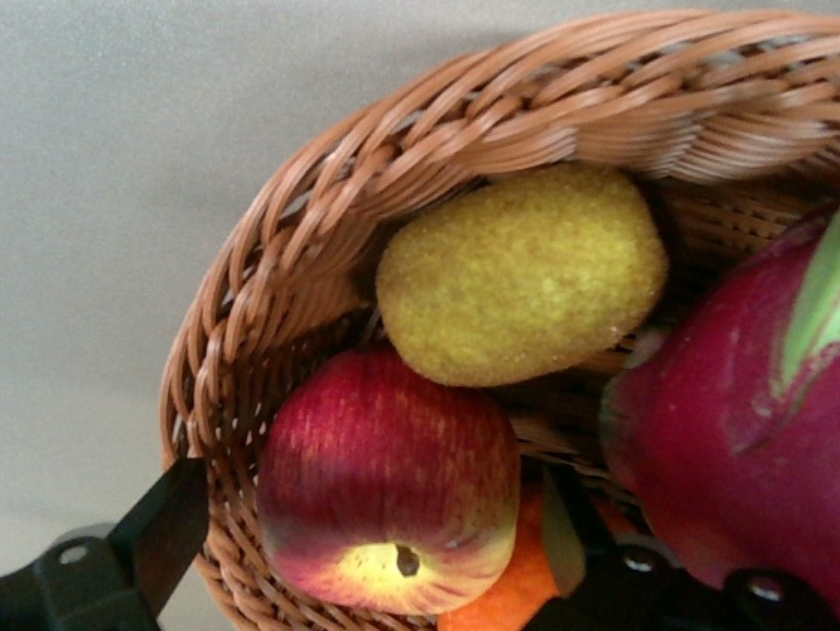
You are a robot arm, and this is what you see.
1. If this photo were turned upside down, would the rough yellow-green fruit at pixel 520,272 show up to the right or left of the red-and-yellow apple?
left
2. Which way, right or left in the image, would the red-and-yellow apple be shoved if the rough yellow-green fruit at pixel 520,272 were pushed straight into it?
left
